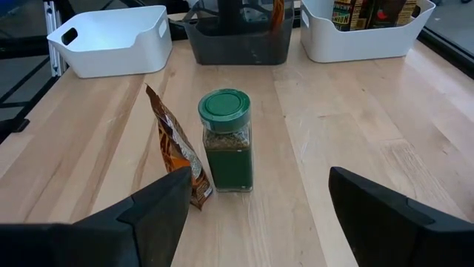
(1) Suppose a hand presses on the camera-view right side of the orange-brown packet near (176, 151) and shoves it sideways; will the orange-brown packet near (176, 151) go toward the gripper or away from the gripper?
Solution: away from the gripper
(2) Should someone who says the orange-brown packet near (176, 151) appears left of the gripper in the wrist camera view be corrected?
Solution: no
